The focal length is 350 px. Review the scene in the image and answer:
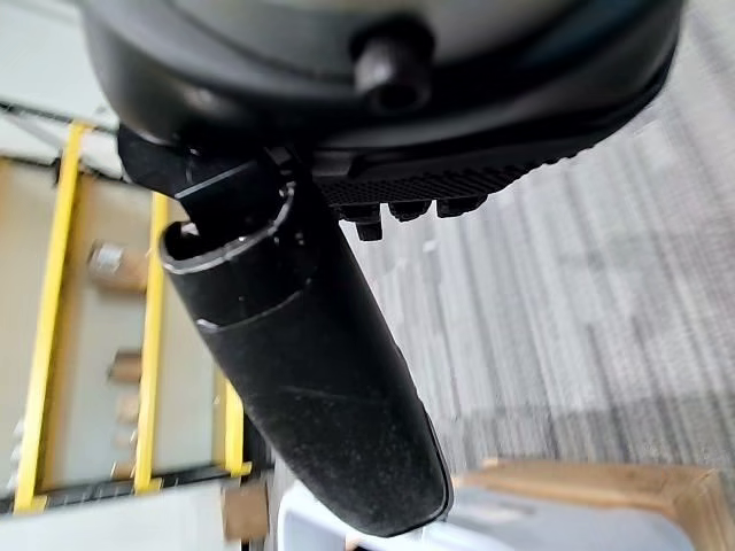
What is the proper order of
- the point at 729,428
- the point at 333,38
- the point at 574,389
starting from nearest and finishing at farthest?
the point at 333,38
the point at 729,428
the point at 574,389

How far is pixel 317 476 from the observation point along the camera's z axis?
69 millimetres

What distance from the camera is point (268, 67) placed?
4.3cm

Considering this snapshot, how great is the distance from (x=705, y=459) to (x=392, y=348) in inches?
23.93

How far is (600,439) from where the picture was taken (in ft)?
1.776

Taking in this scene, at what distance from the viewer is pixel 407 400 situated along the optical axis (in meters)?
0.067

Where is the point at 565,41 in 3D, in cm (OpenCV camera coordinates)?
(2.5, -3.1, 4.2)

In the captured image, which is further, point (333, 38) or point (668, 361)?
point (668, 361)

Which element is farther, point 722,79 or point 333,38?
point 722,79

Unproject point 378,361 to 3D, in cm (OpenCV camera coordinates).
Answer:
(0.2, 1.3, 6.1)

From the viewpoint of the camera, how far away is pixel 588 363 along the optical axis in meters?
0.563

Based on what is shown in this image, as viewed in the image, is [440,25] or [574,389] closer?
[440,25]

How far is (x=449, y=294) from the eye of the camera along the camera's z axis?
0.818 m

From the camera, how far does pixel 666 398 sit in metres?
0.478

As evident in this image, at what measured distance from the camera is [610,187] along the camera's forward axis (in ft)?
1.811

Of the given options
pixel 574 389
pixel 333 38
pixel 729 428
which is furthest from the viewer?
pixel 574 389

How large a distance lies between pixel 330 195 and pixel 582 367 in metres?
0.633

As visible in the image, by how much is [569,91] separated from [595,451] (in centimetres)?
66.2

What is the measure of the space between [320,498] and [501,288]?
693 millimetres

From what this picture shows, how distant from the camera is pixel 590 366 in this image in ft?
1.837

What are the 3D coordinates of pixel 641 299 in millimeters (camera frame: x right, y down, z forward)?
(405, 15, 510)

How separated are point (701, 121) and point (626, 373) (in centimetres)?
36.6
